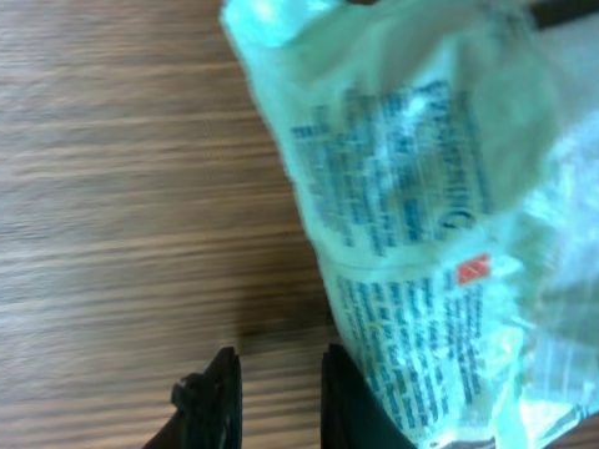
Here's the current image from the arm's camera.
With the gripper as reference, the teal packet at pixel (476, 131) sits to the right.
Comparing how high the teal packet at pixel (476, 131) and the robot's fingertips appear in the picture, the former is higher.
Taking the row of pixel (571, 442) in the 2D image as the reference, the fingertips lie above it.
